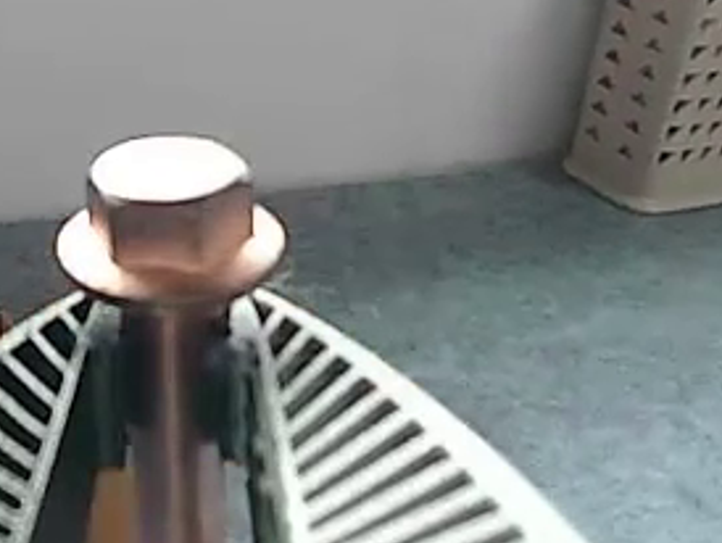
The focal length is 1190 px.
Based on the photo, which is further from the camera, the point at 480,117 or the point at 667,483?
the point at 480,117

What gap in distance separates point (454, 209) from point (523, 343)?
13.0 cm

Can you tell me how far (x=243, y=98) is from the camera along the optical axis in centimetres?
59.3

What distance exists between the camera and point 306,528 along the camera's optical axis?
0.315 ft

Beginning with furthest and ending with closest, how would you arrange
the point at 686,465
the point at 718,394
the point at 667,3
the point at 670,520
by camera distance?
the point at 667,3, the point at 718,394, the point at 686,465, the point at 670,520

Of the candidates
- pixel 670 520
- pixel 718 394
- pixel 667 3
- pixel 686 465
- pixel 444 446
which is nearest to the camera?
pixel 444 446

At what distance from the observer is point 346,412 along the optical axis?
109 mm

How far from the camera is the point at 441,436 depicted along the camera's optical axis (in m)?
0.10

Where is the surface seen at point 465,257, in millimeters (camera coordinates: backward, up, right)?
(-609, 8, 52)

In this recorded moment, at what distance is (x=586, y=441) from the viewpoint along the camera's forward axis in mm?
486

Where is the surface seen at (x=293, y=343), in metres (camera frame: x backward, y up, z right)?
(-0.120, -0.007, -0.007)

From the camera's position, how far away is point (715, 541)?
0.45 metres

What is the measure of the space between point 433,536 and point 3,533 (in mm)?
33

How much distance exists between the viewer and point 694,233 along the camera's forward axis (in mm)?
692

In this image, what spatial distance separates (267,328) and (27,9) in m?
0.42

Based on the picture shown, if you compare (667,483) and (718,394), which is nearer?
(667,483)

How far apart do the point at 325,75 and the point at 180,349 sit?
0.51 m

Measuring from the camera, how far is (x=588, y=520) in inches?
17.45

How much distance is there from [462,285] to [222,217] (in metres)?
0.47

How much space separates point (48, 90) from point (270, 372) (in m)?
0.44

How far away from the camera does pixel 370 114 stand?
0.65 metres

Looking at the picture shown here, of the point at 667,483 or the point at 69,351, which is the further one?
the point at 667,483

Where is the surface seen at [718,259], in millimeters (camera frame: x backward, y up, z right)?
(-665, 8, 188)
